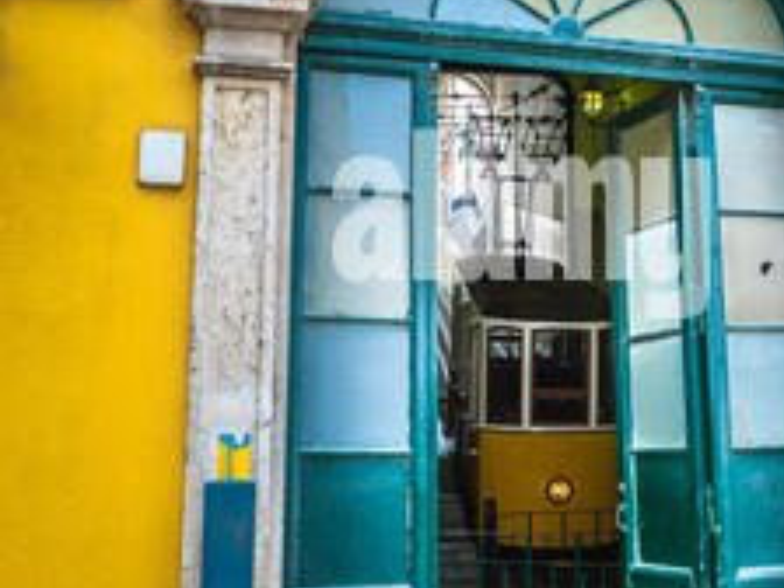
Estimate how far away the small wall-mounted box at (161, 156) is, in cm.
409.8
